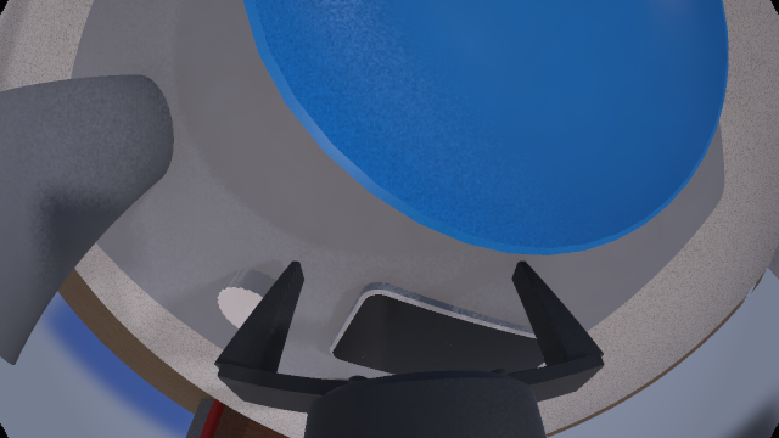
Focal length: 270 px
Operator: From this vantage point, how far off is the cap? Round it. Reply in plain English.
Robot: 12 cm from the camera.
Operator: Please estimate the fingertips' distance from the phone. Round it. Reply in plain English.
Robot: My estimate: 5 cm.
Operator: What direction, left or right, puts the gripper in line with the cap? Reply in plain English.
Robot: Hmm, left.
